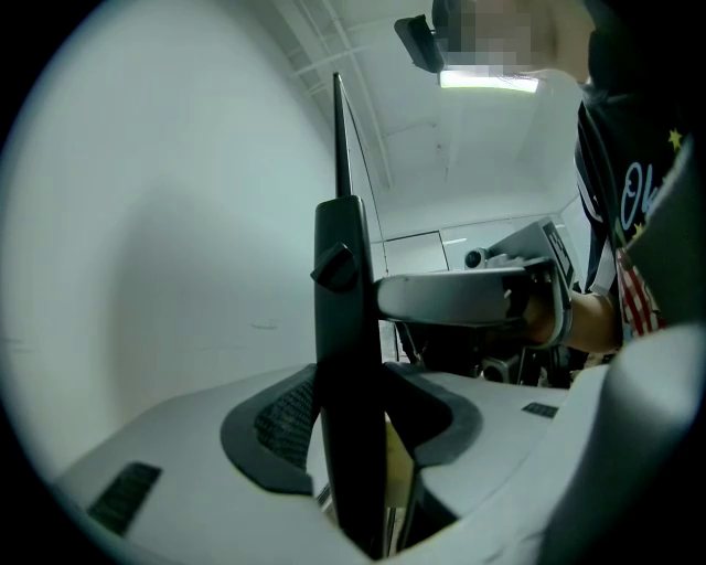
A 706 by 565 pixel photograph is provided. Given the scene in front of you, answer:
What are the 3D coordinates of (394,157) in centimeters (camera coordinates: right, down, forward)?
(62.5, -187.9, 210.6)

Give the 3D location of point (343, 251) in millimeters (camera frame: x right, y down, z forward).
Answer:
(-5, -17, 89)

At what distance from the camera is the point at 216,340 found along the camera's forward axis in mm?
365

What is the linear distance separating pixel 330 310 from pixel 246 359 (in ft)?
1.667

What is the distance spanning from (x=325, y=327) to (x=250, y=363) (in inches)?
20.13

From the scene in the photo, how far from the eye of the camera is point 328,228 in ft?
0.329

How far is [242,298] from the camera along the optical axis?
0.465m

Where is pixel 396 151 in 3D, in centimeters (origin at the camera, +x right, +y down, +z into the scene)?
(64.3, -191.6, 202.2)

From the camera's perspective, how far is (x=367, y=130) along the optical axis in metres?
1.638

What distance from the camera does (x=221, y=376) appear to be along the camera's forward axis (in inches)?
13.51

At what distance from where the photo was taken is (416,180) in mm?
2470

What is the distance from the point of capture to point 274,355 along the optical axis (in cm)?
53.3

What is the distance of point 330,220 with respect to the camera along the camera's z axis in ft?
0.331

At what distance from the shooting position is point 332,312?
0.094 m

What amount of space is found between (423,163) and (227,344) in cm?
313.3

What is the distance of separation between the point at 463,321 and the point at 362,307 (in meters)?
0.051

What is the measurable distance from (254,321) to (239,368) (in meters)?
0.152
